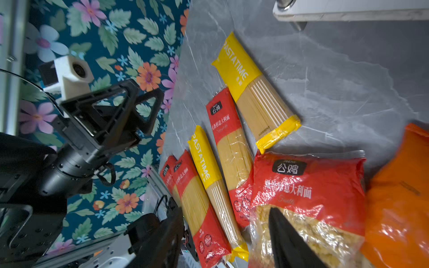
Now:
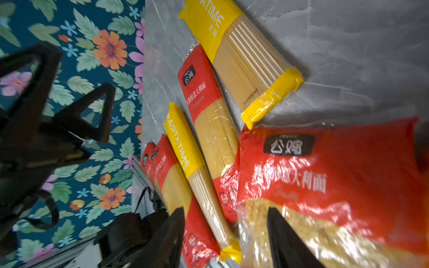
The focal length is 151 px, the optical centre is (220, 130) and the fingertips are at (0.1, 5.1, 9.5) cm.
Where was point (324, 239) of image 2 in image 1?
[310, 230]
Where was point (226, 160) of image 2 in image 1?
[242, 175]
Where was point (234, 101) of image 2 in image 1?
[251, 132]
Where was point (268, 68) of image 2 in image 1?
[277, 114]
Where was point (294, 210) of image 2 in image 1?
[291, 210]
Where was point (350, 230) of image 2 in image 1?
[324, 222]
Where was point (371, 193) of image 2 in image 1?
[336, 199]
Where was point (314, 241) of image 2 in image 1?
[303, 232]
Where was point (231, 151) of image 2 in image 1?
[246, 169]
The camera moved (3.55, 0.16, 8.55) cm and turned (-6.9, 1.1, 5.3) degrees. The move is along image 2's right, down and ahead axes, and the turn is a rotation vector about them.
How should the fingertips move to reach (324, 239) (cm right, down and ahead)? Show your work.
Match in image 1: (310, 230)
Lens distortion: small
Without the rotation = (310, 230) rotated by (6.9, -1.1, -5.3) degrees = (308, 197)
Shift in y = 197 - 239 = -42 px
Pixels from centre = 197 - 130 = 67 px
Depth = (focal length * move down - pixels from centre * move ahead) / shift = (151 * 0.16 - 67 * 8.55) / (-42) = (24.16 - 572.85) / (-42) = -548.69 / (-42) = 13.1 cm
Right of the camera ≈ 9.0 cm
Down from the camera ≈ 8.9 cm
Offset = (right, down, depth) - fingertips = (9.0, 8.9, 13.1) - (0.1, 5.1, 9.5) = (8.9, 3.8, 3.6) cm
If I closed now, would that point be between the fingertips? no
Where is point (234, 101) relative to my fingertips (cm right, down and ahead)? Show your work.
Match in image 1: (251, 132)
Lens distortion: small
Without the rotation = (251, 132) rotated by (6.9, -1.1, -5.3) degrees = (247, 111)
Shift in x = 247 - 234 = 13 px
Pixels from centre = 247 - 220 = 27 px
Depth = (focal length * move right - pixels from centre * move ahead) / shift = (151 * 3.55 - 27 * 8.55) / 13 = (536.05 - 230.85) / 13 = 305.2 / 13 = 23.5 cm
Right of the camera ≈ 2.2 cm
Down from the camera ≈ -4.2 cm
Offset = (right, down, depth) - fingertips = (2.2, -4.2, 23.5) - (0.1, 5.1, 9.5) = (2.1, -9.3, 14.0) cm
If I closed now, would that point be between the fingertips? no
